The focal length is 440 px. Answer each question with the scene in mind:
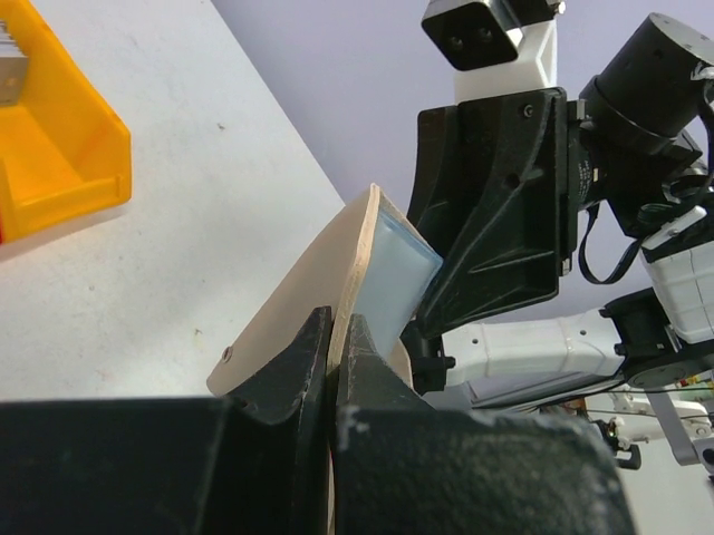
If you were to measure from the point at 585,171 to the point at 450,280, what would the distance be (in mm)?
112

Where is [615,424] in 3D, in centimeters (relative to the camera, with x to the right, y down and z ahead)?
(78.8, 45.9, 131.2)

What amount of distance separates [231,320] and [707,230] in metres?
0.429

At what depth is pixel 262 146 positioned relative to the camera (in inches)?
26.51

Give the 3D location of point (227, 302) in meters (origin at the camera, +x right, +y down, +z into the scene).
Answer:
(-0.143, 0.034, 0.491)

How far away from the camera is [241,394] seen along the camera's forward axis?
0.263 ft

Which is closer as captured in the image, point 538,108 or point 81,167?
point 538,108

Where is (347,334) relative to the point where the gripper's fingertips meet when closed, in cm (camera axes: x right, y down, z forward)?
(0.3, 0.0, -3.1)

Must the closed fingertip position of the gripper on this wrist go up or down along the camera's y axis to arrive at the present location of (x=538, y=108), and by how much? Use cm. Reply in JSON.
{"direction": "up", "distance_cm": 9.0}

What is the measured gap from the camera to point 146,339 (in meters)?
0.401

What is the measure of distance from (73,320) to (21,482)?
389 mm

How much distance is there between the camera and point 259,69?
78.5cm

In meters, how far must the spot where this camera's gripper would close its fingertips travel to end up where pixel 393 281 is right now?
0.038

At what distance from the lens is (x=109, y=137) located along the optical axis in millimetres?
381

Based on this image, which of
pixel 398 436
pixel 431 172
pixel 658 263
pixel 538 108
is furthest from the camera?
pixel 658 263

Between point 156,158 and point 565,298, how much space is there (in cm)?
66.4

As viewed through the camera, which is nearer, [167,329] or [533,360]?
[167,329]

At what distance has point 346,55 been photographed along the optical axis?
0.731 metres

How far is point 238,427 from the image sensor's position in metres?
0.039

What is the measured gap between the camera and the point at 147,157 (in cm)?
49.1

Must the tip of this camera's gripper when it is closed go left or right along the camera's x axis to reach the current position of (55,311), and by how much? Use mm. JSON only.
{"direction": "left", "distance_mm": 237}

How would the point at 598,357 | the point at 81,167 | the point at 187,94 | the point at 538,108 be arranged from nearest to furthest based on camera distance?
the point at 538,108, the point at 81,167, the point at 598,357, the point at 187,94

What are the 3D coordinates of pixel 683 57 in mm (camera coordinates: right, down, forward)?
(162, -106, 214)

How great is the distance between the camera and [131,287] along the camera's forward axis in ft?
1.345

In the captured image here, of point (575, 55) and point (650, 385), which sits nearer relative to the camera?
point (650, 385)

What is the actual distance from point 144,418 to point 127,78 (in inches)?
23.58

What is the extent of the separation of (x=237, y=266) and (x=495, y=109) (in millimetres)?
380
